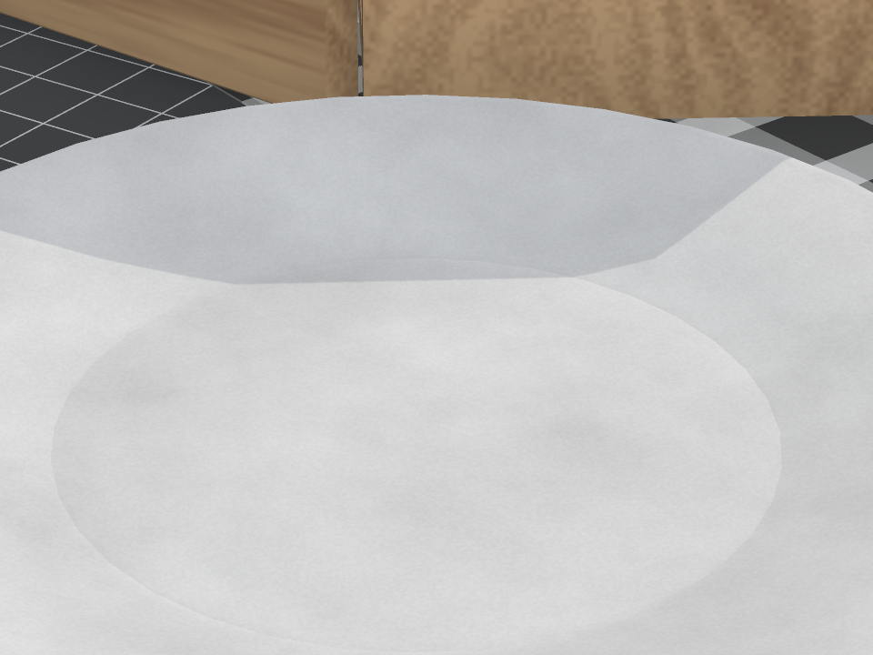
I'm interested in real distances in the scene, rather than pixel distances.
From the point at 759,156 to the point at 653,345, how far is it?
7.1 cm

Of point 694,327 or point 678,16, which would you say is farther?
point 678,16

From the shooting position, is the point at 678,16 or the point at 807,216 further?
the point at 678,16

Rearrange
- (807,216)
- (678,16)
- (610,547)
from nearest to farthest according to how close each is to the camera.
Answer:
(610,547) < (807,216) < (678,16)

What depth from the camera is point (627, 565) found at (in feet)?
1.474

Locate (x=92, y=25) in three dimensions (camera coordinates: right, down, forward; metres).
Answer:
(-0.098, -0.086, 0.670)

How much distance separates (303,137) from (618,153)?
78 millimetres

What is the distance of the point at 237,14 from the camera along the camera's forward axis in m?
0.632

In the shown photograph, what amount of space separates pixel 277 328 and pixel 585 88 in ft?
0.470

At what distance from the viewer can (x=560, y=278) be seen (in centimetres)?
54.9

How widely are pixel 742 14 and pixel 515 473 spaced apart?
0.642 feet

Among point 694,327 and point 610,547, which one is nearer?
point 610,547

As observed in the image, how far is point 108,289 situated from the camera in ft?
1.755

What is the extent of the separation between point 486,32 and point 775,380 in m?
0.157

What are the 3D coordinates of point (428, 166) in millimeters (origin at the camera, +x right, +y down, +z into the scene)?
(-2, -40, 578)

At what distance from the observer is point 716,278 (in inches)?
21.26

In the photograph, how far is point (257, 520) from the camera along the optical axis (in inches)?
18.17

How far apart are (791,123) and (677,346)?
0.440ft

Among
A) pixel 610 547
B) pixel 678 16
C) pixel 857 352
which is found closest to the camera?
pixel 610 547

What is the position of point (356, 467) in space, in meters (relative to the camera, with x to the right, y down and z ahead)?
(-0.016, 0.029, 0.478)

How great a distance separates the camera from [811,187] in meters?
0.555

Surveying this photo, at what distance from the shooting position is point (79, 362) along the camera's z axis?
513mm

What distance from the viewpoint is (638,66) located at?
0.628 metres
